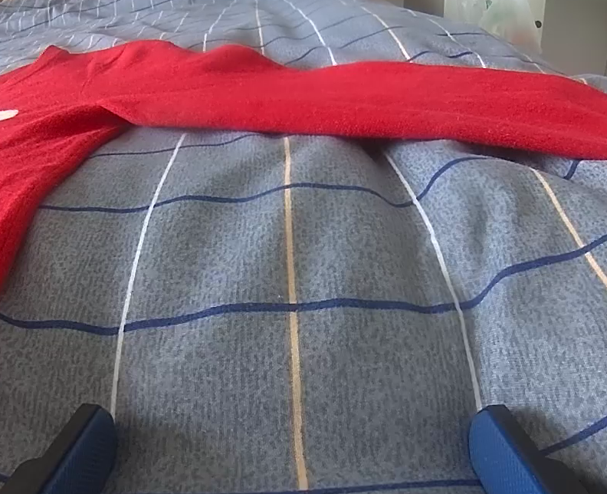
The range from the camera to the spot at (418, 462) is 3.3 inches.
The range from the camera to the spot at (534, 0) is 52.9 inches.
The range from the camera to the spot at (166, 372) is 4.0 inches.
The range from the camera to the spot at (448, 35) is 12.5 inches.
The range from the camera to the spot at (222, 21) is 19.6 inches.
